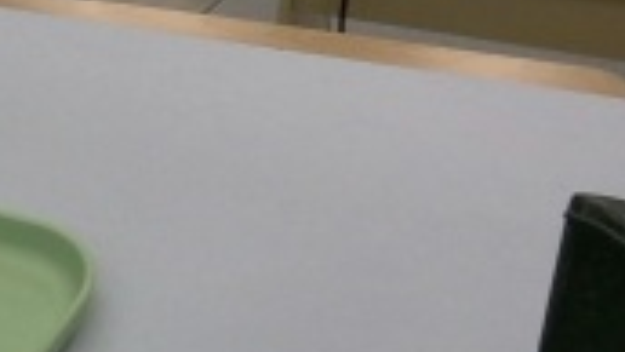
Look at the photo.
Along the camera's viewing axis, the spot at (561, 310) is 105 mm out.
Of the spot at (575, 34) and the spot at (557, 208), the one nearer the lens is the spot at (557, 208).
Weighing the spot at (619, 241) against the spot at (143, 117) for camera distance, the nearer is the spot at (619, 241).
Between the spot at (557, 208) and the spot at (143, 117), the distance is 182 mm.
